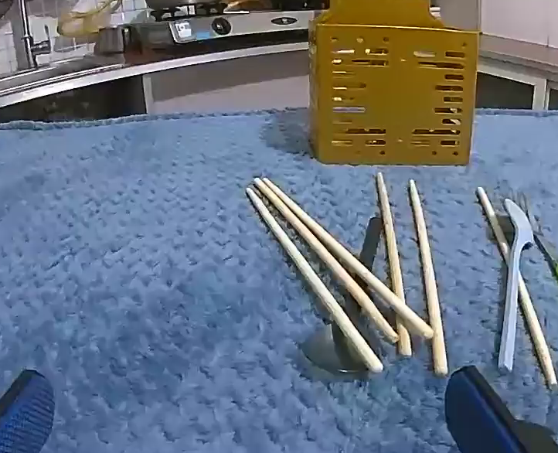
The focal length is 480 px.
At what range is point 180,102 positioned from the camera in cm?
120.8

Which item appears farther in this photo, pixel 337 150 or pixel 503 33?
pixel 503 33

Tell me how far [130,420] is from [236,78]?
1.21 metres

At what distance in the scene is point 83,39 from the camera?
143.4 centimetres

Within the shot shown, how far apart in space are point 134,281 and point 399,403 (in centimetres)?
16.8

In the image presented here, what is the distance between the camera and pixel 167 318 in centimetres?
24.8

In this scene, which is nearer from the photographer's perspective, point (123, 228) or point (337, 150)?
point (123, 228)

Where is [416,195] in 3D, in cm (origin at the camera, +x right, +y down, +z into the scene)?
(10.7, -2.5, 36.1)

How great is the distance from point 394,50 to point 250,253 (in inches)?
8.79

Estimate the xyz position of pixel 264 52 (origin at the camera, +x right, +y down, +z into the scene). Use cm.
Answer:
(-3.4, -46.7, 122.4)

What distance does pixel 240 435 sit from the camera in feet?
0.59

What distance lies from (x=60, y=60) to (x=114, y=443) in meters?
1.49

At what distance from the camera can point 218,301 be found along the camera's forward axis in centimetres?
26.0

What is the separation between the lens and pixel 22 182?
420 millimetres

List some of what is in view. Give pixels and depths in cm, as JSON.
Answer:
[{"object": "metal spoon", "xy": [344, 349], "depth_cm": 22.0}]

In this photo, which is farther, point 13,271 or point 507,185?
point 507,185

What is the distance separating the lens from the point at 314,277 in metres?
0.26

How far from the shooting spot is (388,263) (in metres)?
0.28
